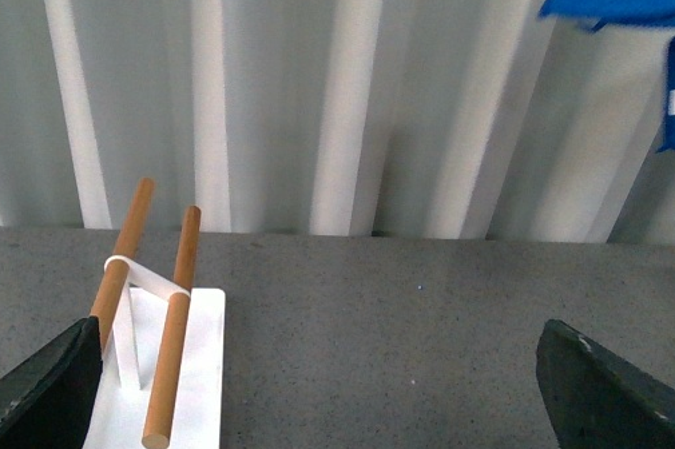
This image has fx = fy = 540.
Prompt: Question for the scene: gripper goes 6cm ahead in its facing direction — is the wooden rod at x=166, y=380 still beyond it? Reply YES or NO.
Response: YES.

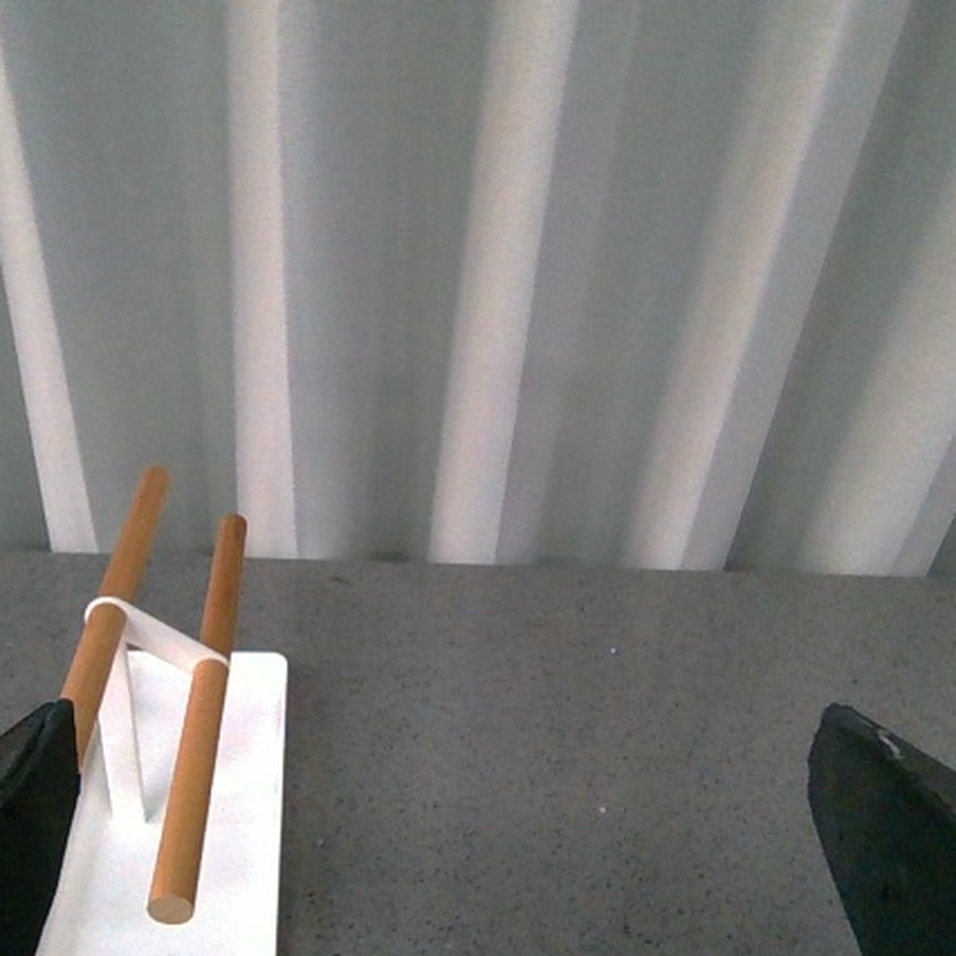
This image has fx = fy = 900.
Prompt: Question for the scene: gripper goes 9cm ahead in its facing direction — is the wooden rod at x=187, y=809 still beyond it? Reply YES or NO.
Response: YES.

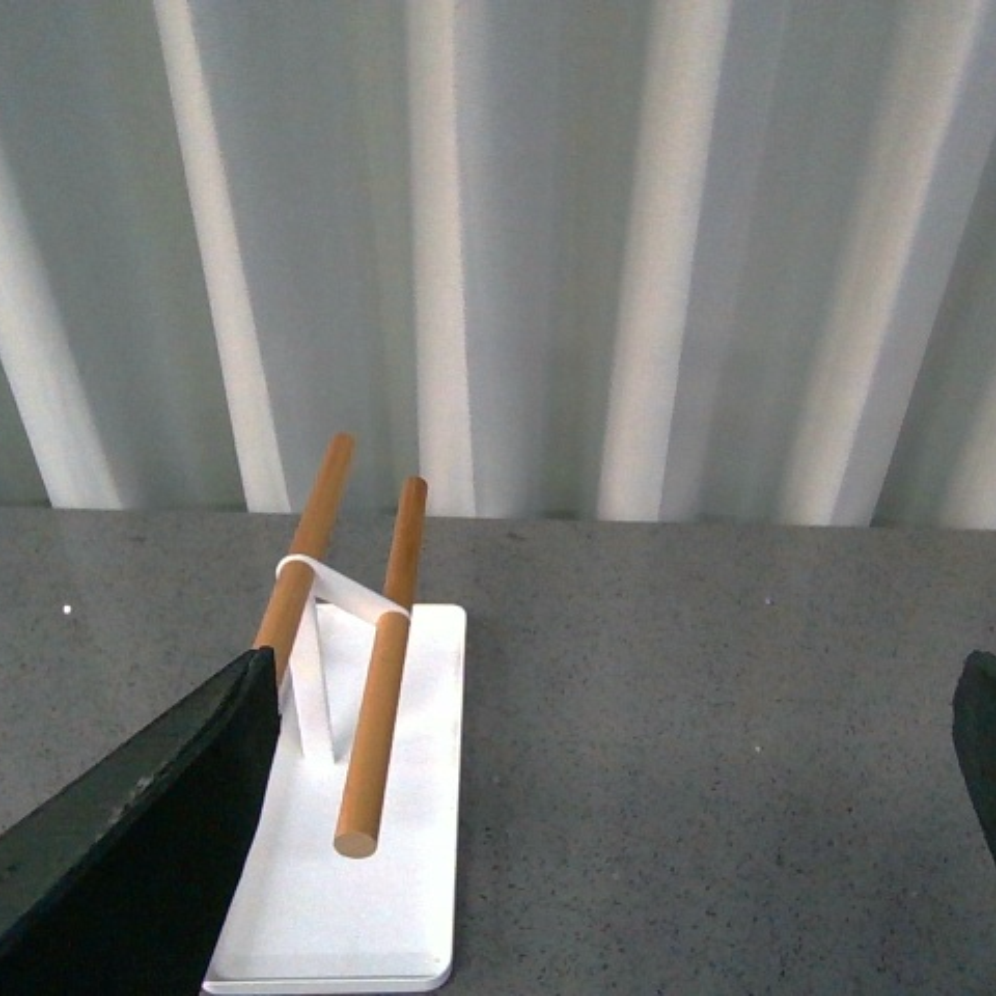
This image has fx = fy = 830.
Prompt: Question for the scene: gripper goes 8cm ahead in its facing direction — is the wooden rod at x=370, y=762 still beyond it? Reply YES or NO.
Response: YES.

